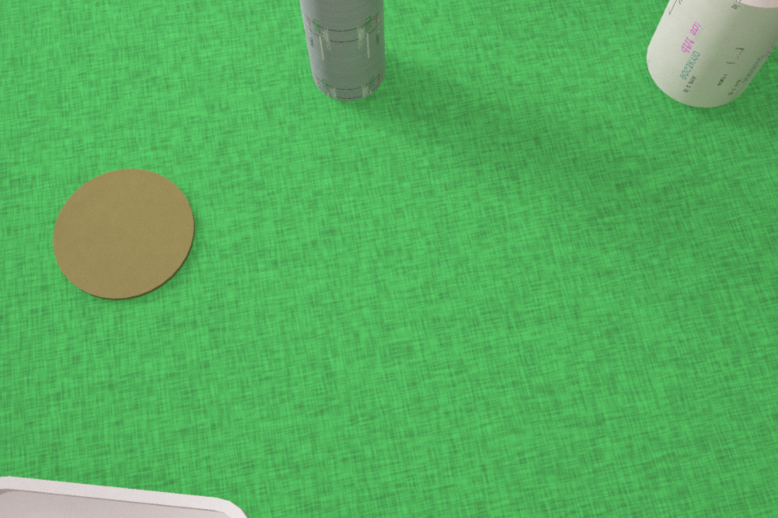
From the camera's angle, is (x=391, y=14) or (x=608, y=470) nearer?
(x=608, y=470)

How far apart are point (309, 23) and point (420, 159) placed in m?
0.121

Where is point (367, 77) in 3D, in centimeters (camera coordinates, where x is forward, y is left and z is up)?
(59.2, 1.5, 12.5)

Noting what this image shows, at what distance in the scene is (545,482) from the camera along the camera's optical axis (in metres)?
0.522

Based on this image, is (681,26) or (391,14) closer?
(681,26)

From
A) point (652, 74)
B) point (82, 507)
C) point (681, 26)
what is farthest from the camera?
point (652, 74)

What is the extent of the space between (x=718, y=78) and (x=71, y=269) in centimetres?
44.7

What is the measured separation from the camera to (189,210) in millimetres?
584

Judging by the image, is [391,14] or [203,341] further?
[391,14]

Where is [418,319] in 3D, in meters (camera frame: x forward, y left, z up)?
(0.560, -0.019, -0.039)

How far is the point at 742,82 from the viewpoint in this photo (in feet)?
1.916

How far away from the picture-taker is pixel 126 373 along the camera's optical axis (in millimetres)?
549

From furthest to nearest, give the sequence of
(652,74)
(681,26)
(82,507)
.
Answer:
(652,74)
(681,26)
(82,507)

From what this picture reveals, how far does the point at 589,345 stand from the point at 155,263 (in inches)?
11.38

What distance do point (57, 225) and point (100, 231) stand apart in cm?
3.1

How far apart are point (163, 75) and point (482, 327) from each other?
0.968 feet

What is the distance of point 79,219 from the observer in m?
0.583

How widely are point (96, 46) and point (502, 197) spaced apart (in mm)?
319

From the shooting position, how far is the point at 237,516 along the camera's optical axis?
0.499 metres

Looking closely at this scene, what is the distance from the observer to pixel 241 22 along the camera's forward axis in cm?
64.3

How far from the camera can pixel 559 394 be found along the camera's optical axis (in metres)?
0.541

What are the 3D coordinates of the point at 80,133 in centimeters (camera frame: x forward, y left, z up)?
(61.1, 21.9, 8.9)

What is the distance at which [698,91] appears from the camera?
589 millimetres
